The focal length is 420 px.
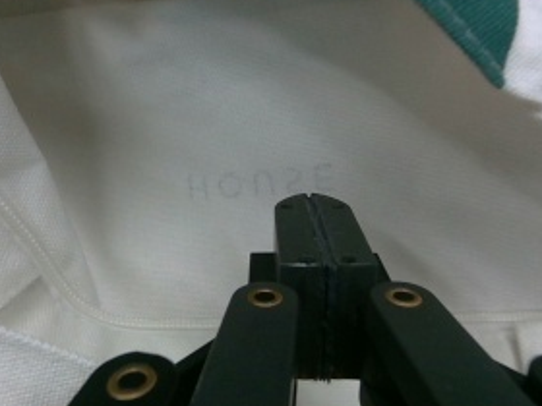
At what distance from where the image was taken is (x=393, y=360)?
62mm

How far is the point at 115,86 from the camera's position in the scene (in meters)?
0.17

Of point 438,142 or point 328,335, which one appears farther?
point 438,142

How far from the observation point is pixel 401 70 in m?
0.15

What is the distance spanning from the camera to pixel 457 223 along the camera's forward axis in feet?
0.51

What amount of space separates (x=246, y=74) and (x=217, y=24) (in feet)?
0.07

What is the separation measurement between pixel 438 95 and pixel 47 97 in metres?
0.15

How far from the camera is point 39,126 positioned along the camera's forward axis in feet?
0.56

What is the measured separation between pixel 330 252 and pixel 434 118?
97 millimetres

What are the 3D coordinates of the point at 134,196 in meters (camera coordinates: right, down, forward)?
(-0.055, -0.003, 0.169)

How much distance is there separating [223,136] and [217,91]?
17 mm

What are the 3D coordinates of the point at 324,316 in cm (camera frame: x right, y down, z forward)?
(1.0, 2.1, 7.9)

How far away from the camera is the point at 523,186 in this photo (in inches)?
5.98

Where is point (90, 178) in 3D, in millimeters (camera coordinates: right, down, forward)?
(-74, -10, 172)

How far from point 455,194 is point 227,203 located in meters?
0.09

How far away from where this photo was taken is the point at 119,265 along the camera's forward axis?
167 mm

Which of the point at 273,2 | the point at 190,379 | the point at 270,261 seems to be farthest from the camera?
the point at 273,2

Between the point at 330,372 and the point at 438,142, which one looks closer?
the point at 330,372

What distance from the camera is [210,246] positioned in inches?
6.52

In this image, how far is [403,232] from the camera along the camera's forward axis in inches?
6.27

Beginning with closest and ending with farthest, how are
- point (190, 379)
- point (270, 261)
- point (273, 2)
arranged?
point (190, 379) < point (270, 261) < point (273, 2)

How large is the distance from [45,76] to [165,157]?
0.196 feet

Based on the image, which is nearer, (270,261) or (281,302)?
(281,302)
